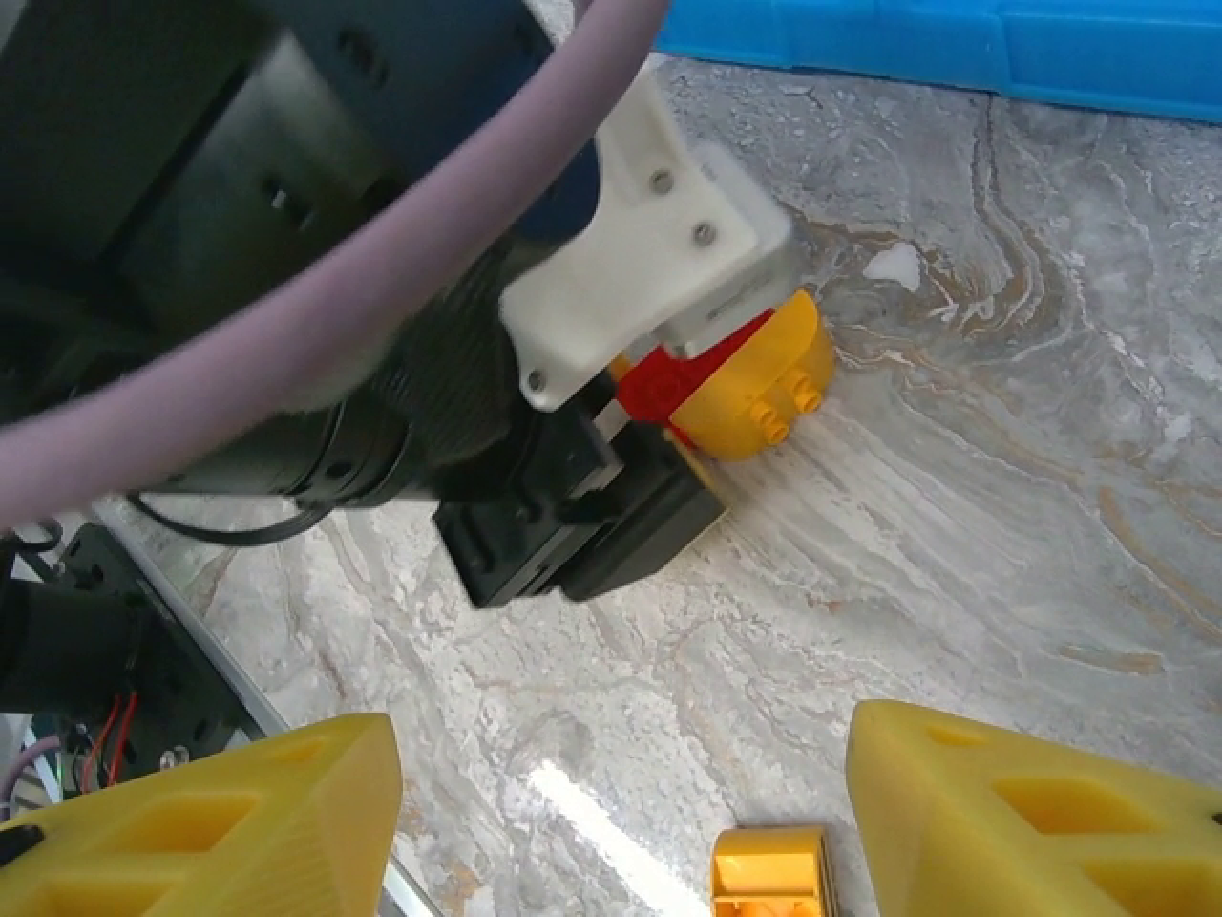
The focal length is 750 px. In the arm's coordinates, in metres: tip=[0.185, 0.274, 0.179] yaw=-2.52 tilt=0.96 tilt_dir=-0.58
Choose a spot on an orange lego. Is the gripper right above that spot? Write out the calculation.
Orange lego: pixel (774, 889)
Spot straight below the gripper: (867, 771)
Error right in the picture ≈ -0.027 m
Error up in the picture ≈ -0.031 m
Picture right, in the arm's axes = (cos(yaw), sin(yaw)) = (cos(-2.52), sin(-2.52)) = (-0.813, -0.582)
Picture up, in the arm's axes = (-sin(yaw), cos(yaw)) = (0.582, -0.813)
Move = error right × picture right + error up × picture up = -0.027 × (-0.813, -0.582) + (-0.031) × (0.582, -0.813) = (0.004, 0.041) m
New position = tip + move = (0.185, 0.274) + (0.004, 0.041) = (0.189, 0.315) m
Distance to move = √(0.004² + 0.041²) = 0.041 m
Lined up (within 0.02 m)? 0.041 ≥ 0.02, so no
